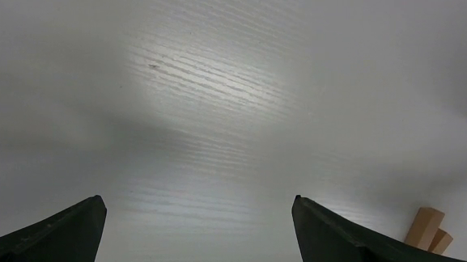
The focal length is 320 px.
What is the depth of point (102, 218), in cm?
14.6
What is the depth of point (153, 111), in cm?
18.1
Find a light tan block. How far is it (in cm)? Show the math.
Pixel: (426, 223)
Edge pixels: (413, 222), (436, 233)
Apparent size = √((436 − 413)² + (233 − 222)²) = 25 px
Actual size ≈ 2.8 cm
Depth = focal length × actual size ÷ apparent size = 320 × 2.8 ÷ 25 = 35.8 cm
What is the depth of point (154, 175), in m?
0.195
